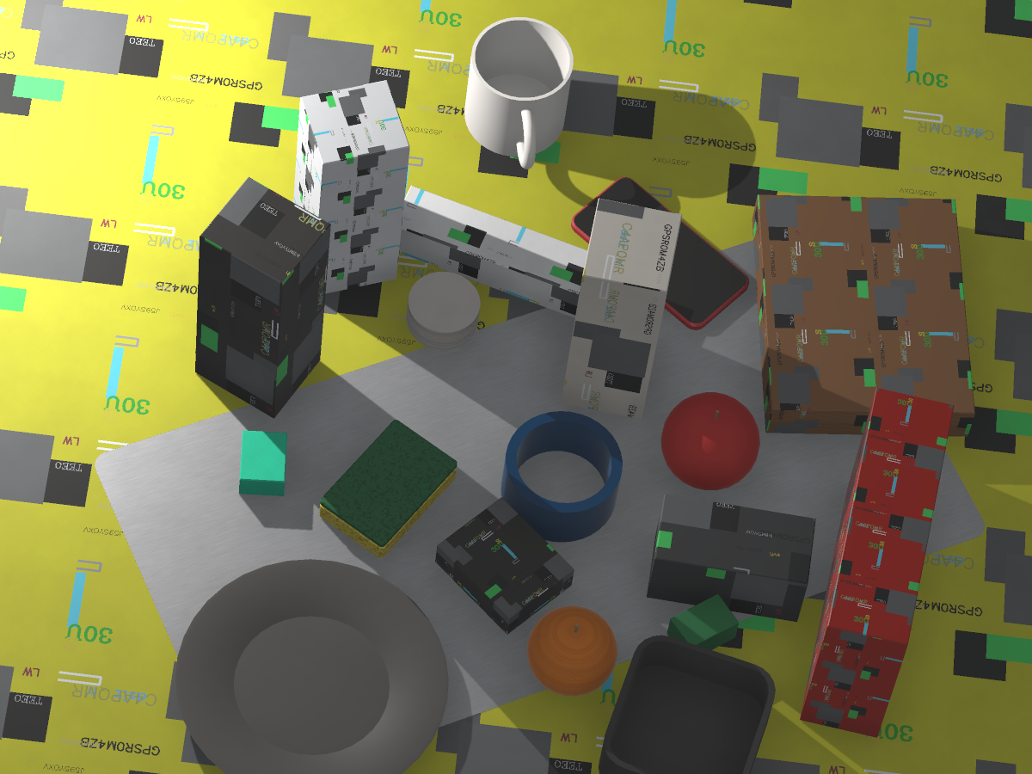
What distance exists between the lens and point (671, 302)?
11.957 feet

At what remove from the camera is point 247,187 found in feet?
11.272

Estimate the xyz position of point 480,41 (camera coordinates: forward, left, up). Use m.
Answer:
(3.681, 0.030, 0.288)

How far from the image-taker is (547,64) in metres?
3.729

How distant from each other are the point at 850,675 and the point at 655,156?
55.9 centimetres

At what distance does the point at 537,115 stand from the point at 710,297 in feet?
0.688

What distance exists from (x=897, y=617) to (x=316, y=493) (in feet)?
1.633

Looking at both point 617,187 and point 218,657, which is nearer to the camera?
point 218,657

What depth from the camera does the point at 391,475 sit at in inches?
138.50

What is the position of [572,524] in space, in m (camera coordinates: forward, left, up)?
(3.504, -0.045, -0.109)

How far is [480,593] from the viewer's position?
3.474m

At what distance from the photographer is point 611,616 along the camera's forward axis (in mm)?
3497

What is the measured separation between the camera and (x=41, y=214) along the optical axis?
365.0 centimetres

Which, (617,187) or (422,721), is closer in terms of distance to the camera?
(422,721)

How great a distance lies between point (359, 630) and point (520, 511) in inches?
6.44

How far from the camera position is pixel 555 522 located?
3.501 meters
